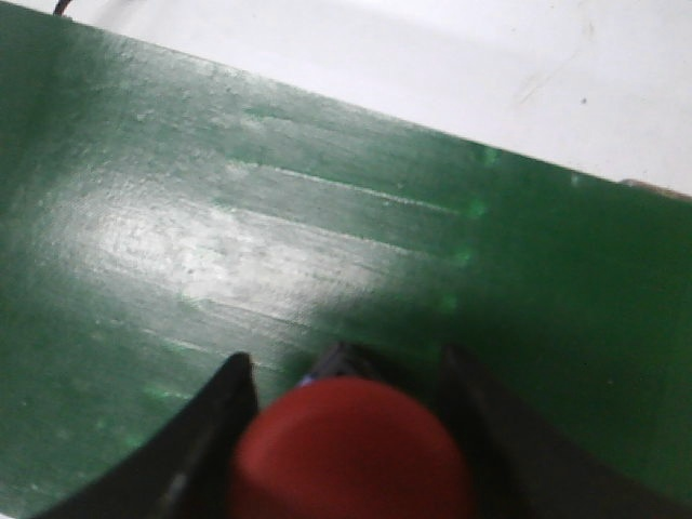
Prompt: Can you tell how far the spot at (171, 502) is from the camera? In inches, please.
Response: From the lens, the spot at (171, 502) is about 2.9 inches away.

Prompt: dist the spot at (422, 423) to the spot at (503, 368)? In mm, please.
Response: A straight line from the spot at (422, 423) to the spot at (503, 368) would be 72 millimeters long.

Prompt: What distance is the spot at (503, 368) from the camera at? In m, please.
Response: In camera coordinates, the spot at (503, 368) has a depth of 0.152 meters.

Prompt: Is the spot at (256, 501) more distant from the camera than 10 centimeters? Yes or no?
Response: No.

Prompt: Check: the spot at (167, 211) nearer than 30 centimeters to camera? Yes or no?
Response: Yes.

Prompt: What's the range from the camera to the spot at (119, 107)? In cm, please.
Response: In this image, the depth of the spot at (119, 107) is roughly 16.6 centimeters.

